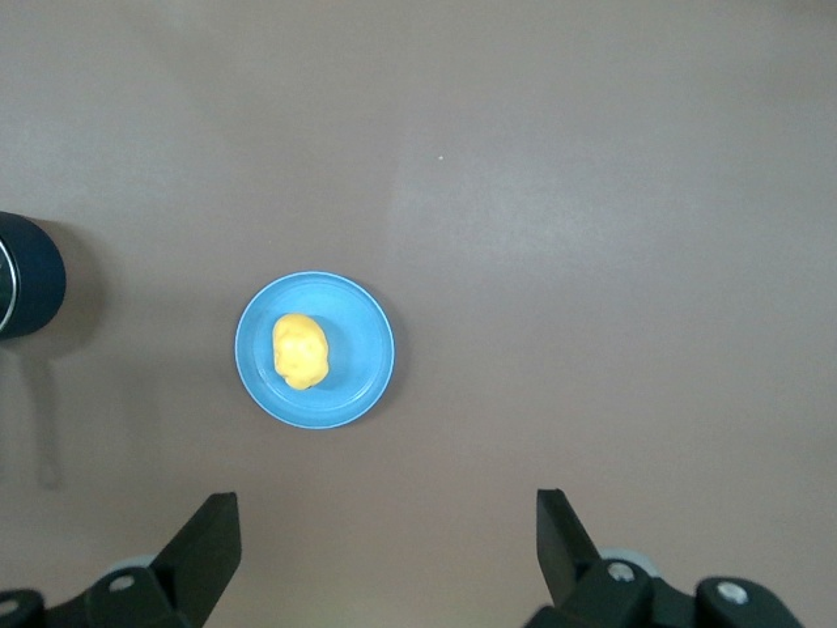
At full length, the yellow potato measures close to 8.8 cm.
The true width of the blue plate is 19.7 cm.
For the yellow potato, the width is 6.3 cm.
